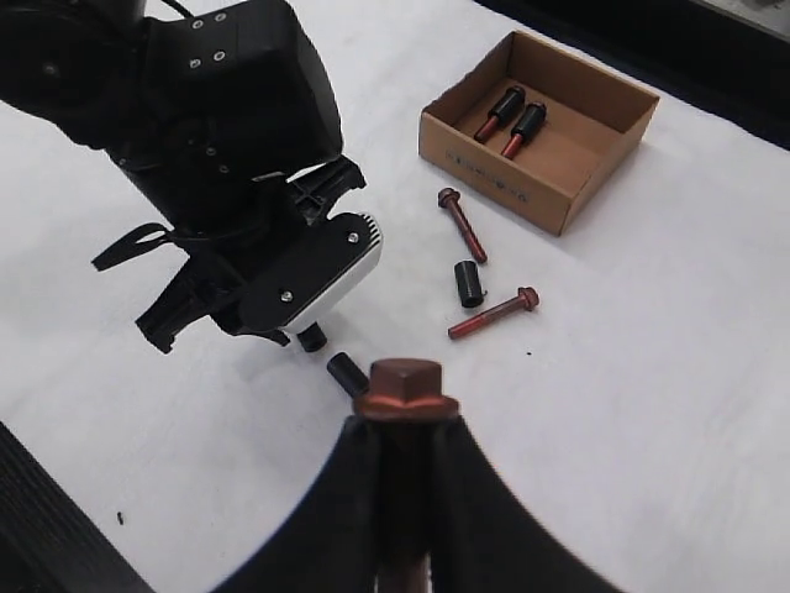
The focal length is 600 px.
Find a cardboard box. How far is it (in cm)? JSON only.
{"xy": [494, 167], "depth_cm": 48.8}
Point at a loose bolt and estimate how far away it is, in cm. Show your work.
Location: (463, 225)
Edges: (444, 188), (475, 261)
Size in the image = √((475 - 444)² + (261 - 188)²) = 79 px
Physical size ≈ 6.7 cm
Distance from the camera = focal length · physical size / size in the image = 600 · 6.7 / 79 = 50.9 cm
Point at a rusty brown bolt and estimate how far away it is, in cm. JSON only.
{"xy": [406, 387], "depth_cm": 10.5}
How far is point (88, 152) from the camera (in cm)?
54.0
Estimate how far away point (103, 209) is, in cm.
50.9
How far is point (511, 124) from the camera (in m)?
0.56
